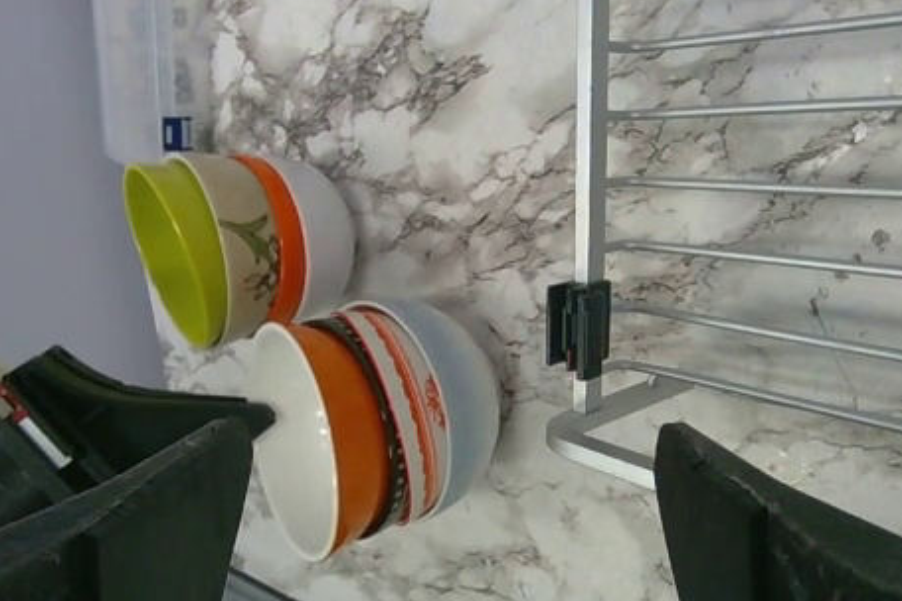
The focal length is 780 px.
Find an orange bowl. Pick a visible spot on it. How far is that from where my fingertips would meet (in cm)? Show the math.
Where the fingertips would meet: pixel (448, 439), depth ≈ 14.9 cm
Orange bowl: pixel (357, 422), depth ≈ 34.3 cm
Forward = object depth - fingertip depth = 34.3 - 14.9 = 19.4 cm
Right of the fingertips ≈ -4.8 cm
Down from the fingertips ≈ 1.8 cm
Total distance = sqrt(forward^2 + right^2 + down^2) = sqrt(19.4^2 + (-4.8)^2 + 1.8^2) = 20.1 cm
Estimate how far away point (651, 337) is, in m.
0.35
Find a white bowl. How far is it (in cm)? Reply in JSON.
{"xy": [232, 192], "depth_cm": 42.9}
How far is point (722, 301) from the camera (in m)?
0.32
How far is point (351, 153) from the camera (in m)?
0.49
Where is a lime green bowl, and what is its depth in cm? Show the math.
Pixel: (188, 228)
Edges: (151, 164), (215, 343)
Apparent size = sqrt((215 - 151)^2 + (343 - 164)^2) = 190 px
Physical size ≈ 10.4 cm
Depth = focal length * physical size / apparent size = 780 * 10.4 / 190 = 42.7 cm
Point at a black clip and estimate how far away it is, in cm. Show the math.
Pixel: (580, 307)
Edges: (578, 283), (578, 378)
Apparent size = 378 - 283 = 95 px
Physical size ≈ 3.3 cm
Depth = focal length * physical size / apparent size = 780 * 3.3 / 95 = 27.1 cm
